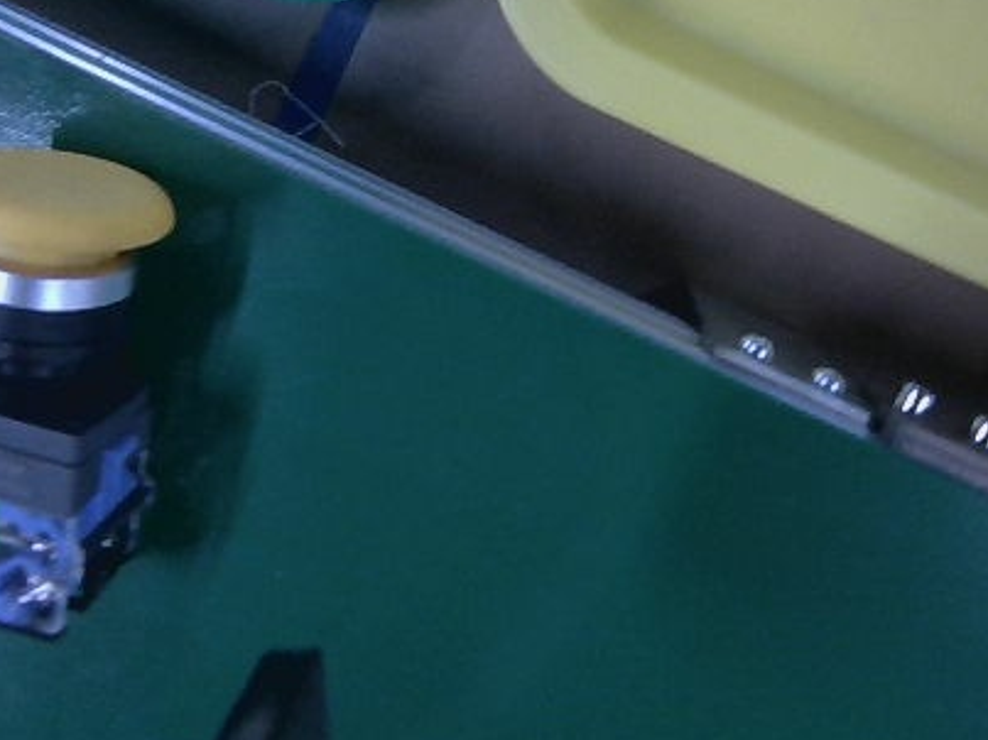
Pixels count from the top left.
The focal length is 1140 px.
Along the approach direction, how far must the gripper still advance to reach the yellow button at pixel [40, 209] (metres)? 0.028 metres
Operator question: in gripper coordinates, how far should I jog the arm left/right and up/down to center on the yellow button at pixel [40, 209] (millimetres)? left: 98 millimetres, then up: 63 millimetres
